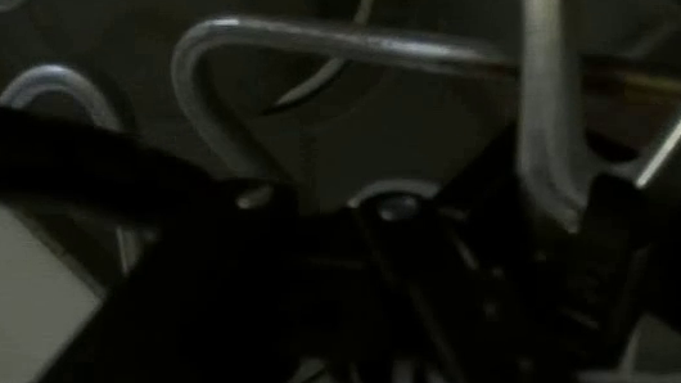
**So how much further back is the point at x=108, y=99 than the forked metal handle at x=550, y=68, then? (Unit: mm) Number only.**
83

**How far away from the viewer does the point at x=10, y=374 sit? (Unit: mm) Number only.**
336

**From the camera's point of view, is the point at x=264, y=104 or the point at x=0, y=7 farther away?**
point at x=264, y=104

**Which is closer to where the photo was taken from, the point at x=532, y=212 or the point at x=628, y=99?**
point at x=532, y=212

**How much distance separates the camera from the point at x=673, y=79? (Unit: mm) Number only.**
167

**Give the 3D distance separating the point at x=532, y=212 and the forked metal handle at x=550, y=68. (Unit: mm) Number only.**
21

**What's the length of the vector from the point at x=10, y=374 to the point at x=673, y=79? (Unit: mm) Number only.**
255

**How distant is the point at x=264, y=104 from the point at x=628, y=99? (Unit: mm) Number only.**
106

